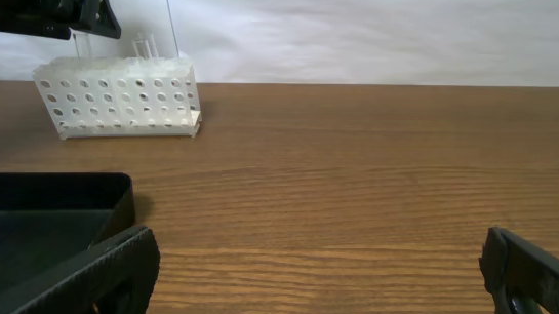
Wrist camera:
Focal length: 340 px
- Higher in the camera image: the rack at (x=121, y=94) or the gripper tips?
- The rack at (x=121, y=94) is higher in the camera image.
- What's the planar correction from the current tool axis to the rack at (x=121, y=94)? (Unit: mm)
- Shift 251mm to the left and 69mm down.
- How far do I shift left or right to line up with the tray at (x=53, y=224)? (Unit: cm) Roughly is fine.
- That's 26cm to the left.
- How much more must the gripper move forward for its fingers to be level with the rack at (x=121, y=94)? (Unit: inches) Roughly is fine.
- 12in from the fingertips.
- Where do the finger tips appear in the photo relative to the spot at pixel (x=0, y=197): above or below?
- The finger tips appear below the spot at pixel (x=0, y=197) in the photo.
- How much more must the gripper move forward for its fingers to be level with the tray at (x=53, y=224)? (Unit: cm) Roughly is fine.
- 17cm ahead.
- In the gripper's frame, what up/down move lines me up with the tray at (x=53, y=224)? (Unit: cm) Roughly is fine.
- Move 15cm down.
